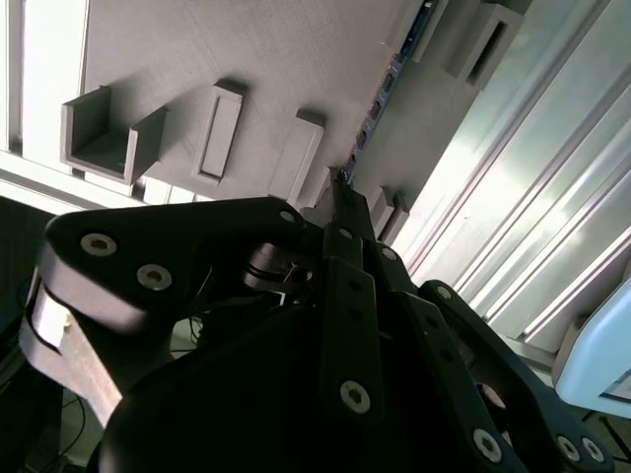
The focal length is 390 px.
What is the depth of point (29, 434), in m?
1.56
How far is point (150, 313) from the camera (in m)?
0.07
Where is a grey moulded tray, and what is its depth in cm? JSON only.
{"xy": [95, 148], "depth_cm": 21.7}
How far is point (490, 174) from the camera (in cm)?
24.4
